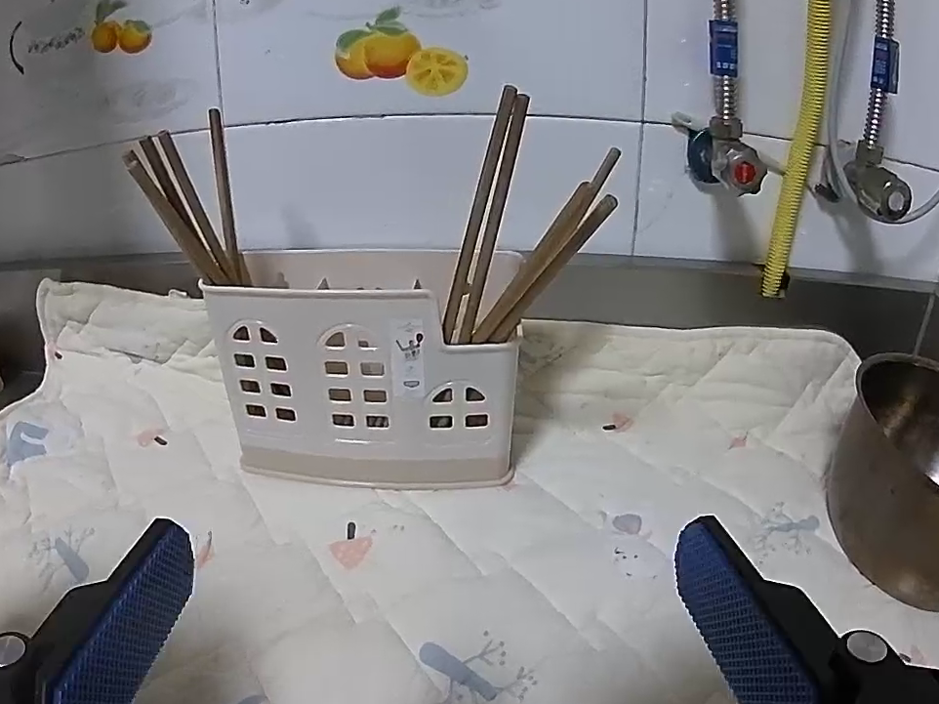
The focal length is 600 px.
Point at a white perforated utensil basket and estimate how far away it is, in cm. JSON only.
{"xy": [347, 385], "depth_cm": 36.0}
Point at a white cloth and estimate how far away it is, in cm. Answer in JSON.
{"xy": [488, 676], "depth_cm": 26.5}
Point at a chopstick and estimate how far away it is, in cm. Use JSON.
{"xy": [510, 95], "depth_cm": 27.6}
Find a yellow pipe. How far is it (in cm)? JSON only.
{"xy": [824, 15], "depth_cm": 30.1}
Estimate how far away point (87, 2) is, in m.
0.394
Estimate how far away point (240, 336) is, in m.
0.356
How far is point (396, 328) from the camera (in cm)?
33.8
